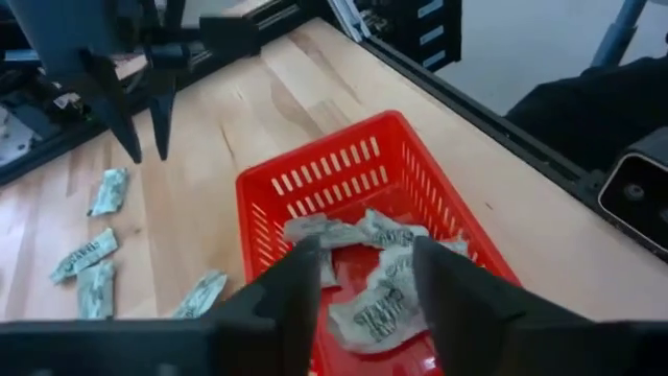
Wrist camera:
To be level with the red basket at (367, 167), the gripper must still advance 12.7 cm.
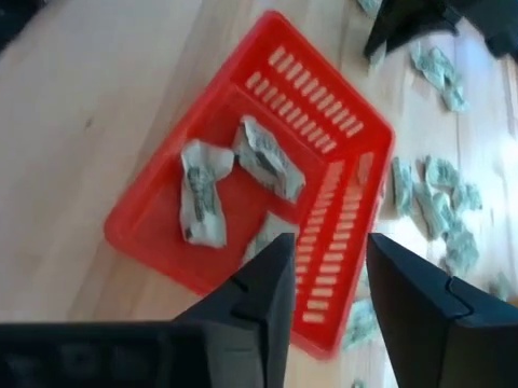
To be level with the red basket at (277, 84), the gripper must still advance 13.9 cm.
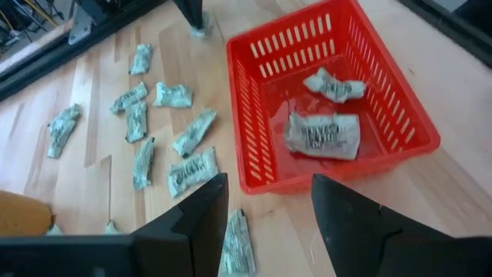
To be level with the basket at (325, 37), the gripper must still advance 15.1 cm.
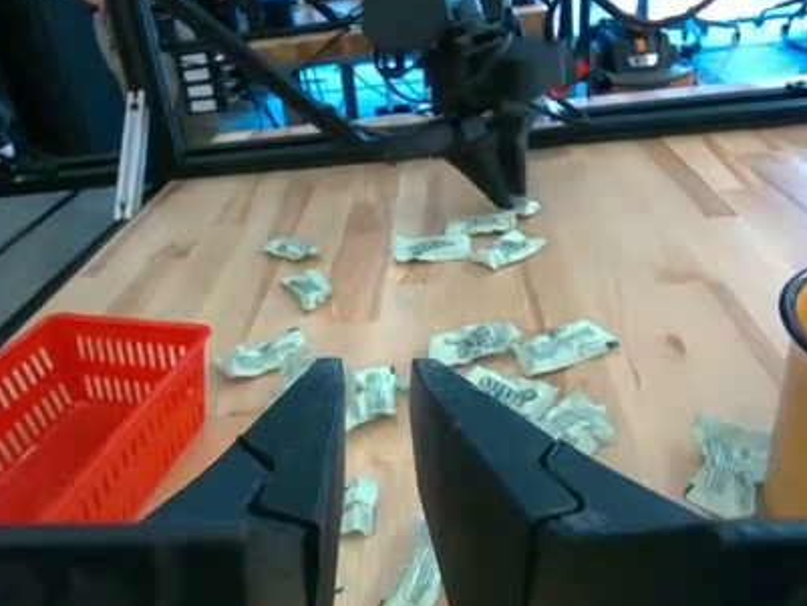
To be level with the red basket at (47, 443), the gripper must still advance 21.1 cm.
